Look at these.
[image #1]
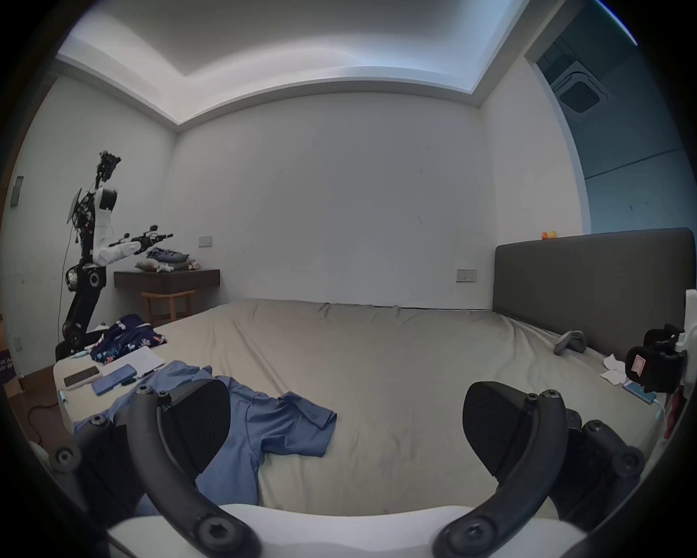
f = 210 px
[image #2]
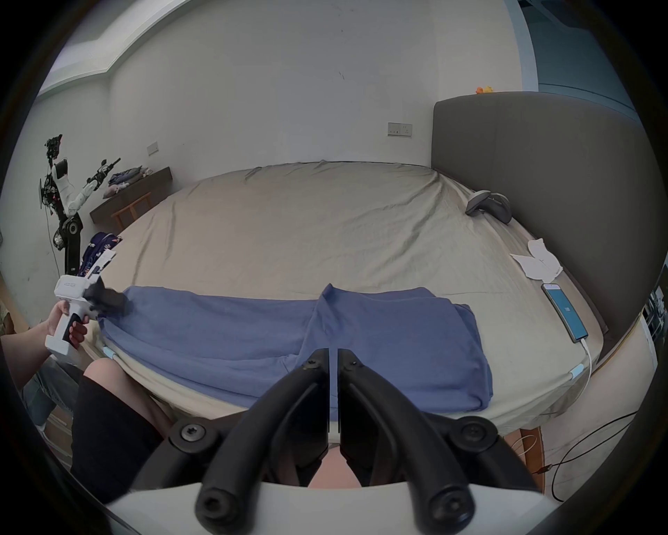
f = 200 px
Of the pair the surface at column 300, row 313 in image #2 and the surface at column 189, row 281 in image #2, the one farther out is the surface at column 189, row 281 in image #2.
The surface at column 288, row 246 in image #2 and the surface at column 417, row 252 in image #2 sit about 0.27 m from each other.
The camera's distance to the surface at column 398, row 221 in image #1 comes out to 1.42 m.
